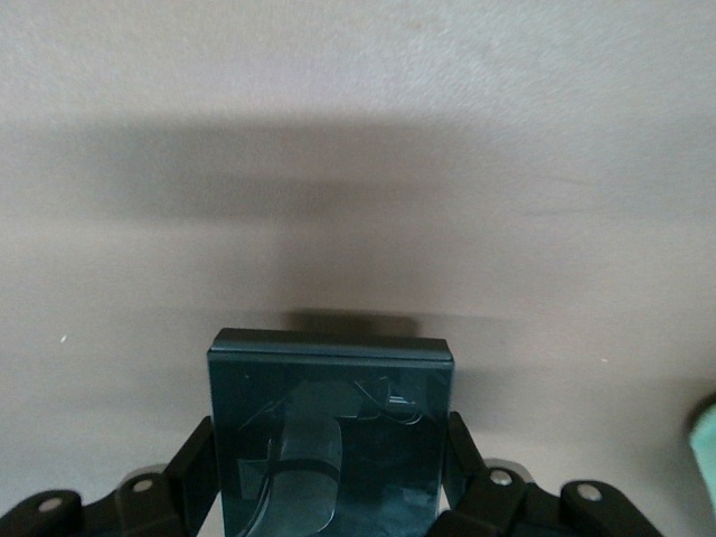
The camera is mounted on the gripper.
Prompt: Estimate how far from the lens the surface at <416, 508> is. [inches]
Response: Close to 5.4 in.

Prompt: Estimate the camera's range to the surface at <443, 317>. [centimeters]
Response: Close to 15.2 cm.

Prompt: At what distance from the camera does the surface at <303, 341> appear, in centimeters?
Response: Somewhere near 13.0 cm.

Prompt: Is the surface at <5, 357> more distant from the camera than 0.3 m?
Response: No

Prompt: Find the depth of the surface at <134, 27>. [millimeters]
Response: I'd say 124 mm.

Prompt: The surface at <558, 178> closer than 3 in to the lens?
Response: No

